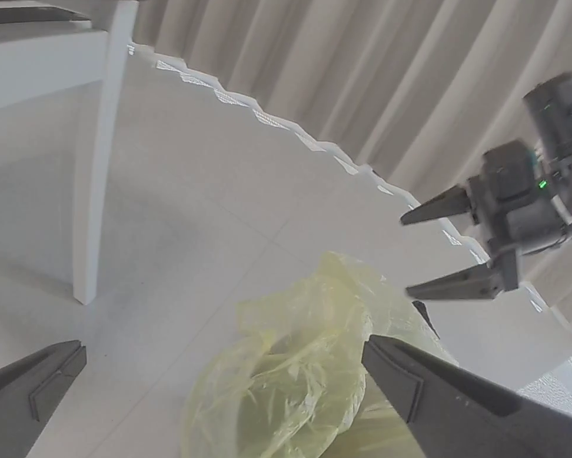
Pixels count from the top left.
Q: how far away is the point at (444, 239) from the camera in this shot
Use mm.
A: 1240
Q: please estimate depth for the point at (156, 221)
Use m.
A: 0.599
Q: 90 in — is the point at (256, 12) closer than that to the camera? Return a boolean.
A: true
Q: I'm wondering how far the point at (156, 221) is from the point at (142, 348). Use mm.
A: 279
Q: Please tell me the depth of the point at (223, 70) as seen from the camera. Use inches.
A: 51.8
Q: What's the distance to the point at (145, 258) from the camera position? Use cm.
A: 52.5
